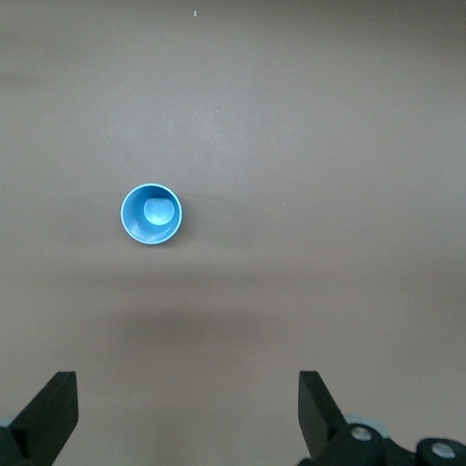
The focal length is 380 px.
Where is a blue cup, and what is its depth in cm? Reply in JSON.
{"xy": [149, 208], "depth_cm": 59.2}
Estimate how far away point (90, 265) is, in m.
0.61
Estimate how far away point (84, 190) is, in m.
0.59
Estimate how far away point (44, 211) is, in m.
0.59
